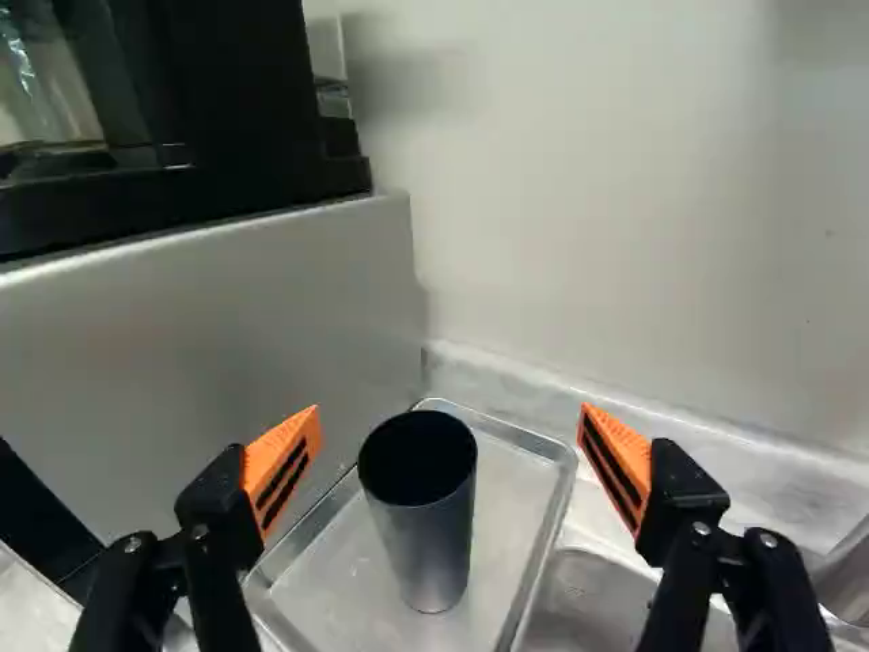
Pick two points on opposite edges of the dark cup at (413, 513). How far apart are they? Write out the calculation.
Physical size ≈ 17.4 cm
Opposite edges: (407, 604), (421, 410)
Size in the image = √((421 − 407)² + (604 − 410)²) = 195 px
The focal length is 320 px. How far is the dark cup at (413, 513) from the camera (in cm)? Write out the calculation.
Depth = focal length × physical size / size in the image = 320 × 17.4 / 195 = 28.6 cm
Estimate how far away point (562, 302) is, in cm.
39.9
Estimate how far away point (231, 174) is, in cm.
23.2
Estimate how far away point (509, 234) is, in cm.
39.5
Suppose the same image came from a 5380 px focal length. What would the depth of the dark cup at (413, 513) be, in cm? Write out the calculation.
Depth = focal length × physical size / size in the image = 5380 × 17.4 / 195 = 480.1 cm
